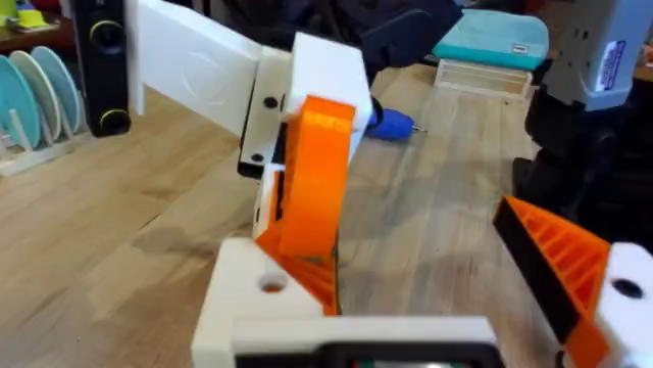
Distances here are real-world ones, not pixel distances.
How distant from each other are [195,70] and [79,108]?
35.6 cm

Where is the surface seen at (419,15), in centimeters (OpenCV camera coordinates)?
(7.0, -12.4, 27.0)

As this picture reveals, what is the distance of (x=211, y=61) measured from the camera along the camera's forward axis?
22.1 cm

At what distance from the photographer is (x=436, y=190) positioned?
1.609 ft

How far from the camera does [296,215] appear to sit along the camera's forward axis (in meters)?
0.118

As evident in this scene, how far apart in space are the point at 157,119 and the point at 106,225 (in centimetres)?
25.5

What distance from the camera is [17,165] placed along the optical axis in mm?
455

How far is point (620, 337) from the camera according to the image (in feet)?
0.299

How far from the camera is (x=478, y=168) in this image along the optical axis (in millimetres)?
545

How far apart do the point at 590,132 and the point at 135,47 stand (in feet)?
1.345

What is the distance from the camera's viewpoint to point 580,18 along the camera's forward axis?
33.5 centimetres

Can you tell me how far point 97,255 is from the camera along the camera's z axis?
36.1 centimetres

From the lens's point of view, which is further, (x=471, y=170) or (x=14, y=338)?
(x=471, y=170)

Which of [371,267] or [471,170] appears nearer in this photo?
[371,267]

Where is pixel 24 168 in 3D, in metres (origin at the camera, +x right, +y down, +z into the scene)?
(-0.372, -0.024, 0.463)

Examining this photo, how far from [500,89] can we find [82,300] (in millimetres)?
804

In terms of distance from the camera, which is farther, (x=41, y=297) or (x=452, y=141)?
(x=452, y=141)

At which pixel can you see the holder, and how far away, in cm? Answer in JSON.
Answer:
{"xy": [39, 156], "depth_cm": 47.1}
